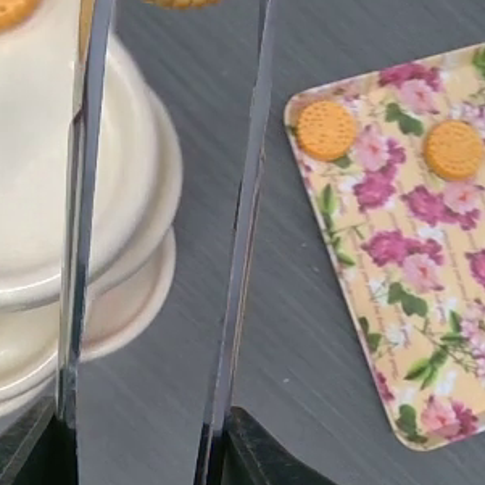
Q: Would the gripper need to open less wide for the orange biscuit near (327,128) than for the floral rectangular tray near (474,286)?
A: yes
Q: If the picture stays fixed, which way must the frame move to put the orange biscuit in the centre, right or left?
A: right
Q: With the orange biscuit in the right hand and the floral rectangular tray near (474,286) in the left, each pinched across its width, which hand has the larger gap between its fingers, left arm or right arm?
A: left arm
